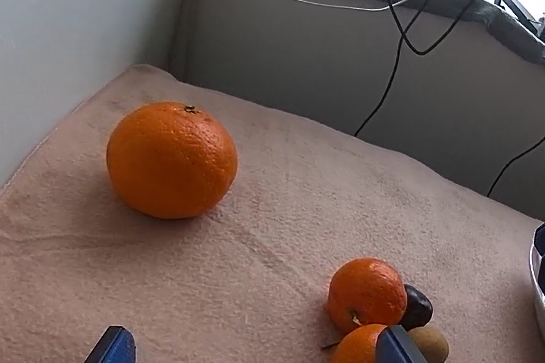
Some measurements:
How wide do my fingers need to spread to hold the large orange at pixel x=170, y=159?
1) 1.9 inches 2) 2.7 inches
2
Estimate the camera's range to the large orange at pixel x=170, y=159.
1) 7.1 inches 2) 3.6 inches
1
